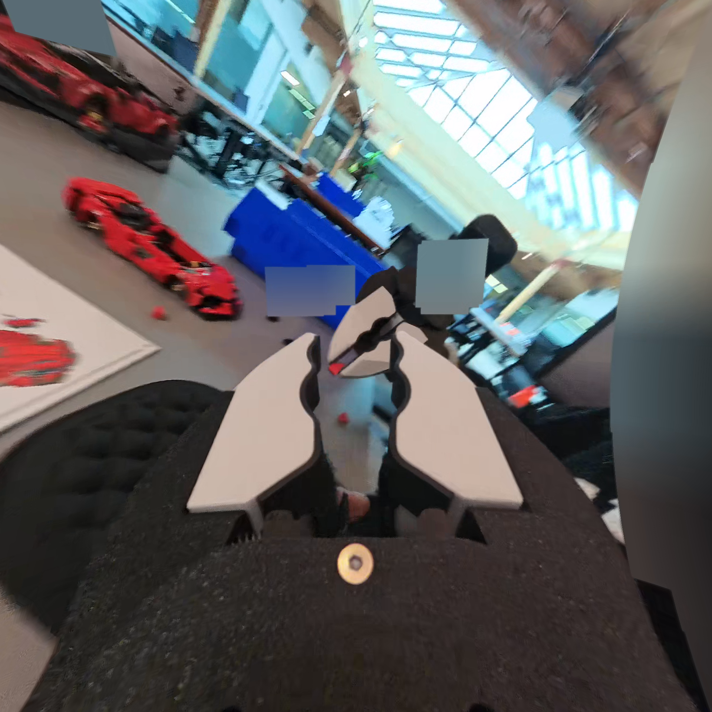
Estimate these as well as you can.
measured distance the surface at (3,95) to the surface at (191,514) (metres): 0.626
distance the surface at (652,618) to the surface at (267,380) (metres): 0.236
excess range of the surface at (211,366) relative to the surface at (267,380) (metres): 0.146
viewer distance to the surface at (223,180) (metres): 3.750
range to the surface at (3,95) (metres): 0.374
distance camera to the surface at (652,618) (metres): 0.158
